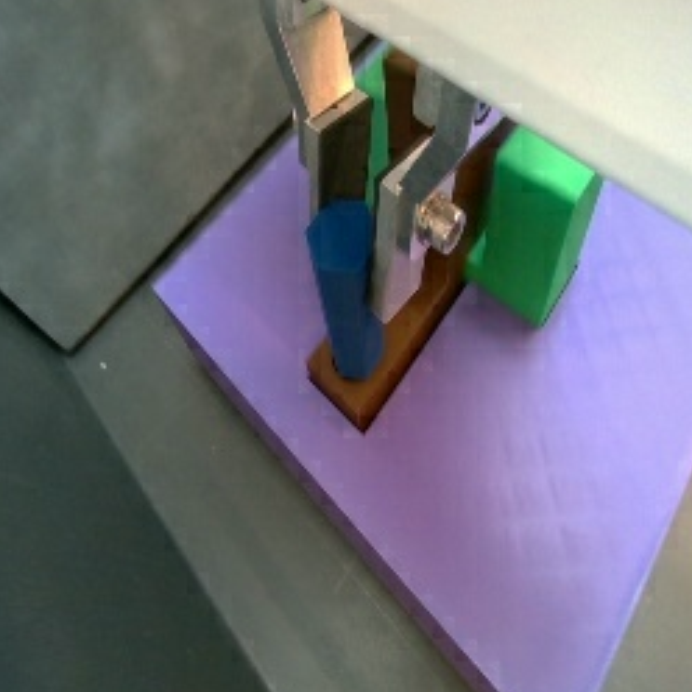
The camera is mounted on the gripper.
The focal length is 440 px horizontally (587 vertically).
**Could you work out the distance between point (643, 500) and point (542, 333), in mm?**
59

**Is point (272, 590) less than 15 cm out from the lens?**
no

